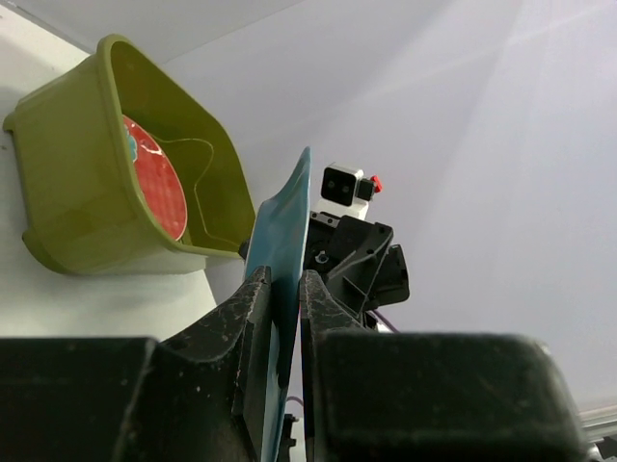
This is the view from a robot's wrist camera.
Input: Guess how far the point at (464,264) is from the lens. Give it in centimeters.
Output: I'd estimate 80.2 centimeters.
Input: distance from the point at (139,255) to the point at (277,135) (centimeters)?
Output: Close to 49.6 centimeters.
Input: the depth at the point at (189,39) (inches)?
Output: It's about 32.0 inches away.
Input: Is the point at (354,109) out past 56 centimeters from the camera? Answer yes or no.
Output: Yes
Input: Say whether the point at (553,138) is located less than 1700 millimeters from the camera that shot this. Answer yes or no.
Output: Yes
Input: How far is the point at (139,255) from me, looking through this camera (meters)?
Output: I'd say 0.424 meters.
